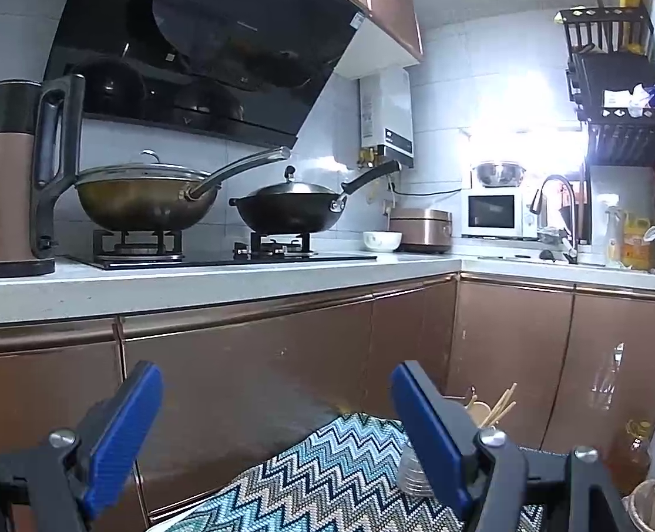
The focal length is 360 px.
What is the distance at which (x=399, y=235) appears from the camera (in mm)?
1598

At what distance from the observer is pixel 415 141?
75.85 inches

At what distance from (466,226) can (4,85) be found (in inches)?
73.80

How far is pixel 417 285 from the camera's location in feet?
3.28

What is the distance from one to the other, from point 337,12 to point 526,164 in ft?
3.90

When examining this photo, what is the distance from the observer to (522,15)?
1.43 m

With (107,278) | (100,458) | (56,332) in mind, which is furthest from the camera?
(107,278)

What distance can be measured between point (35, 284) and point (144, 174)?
0.33m

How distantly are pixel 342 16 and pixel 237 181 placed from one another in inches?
26.54

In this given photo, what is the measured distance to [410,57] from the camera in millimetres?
1333

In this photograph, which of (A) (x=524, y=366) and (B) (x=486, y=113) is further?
(B) (x=486, y=113)

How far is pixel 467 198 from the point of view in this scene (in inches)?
69.34

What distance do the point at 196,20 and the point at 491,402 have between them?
1506mm

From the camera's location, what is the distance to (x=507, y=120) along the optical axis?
160.7 centimetres

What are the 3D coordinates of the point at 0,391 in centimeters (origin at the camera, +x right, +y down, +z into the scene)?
(-35.4, 14.3, 25.7)

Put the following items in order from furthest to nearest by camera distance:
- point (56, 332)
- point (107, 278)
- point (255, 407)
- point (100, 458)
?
1. point (255, 407)
2. point (107, 278)
3. point (56, 332)
4. point (100, 458)

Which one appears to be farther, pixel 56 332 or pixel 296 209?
pixel 296 209

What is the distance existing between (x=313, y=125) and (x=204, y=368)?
49.16 inches

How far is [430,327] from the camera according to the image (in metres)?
1.11

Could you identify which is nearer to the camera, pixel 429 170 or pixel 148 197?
pixel 148 197

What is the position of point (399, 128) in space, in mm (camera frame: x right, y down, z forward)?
(378, -692, 1718)

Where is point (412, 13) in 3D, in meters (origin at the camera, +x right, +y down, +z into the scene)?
(0.424, -1.128, 1.308)

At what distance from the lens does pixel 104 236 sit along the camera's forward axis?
64.5 centimetres
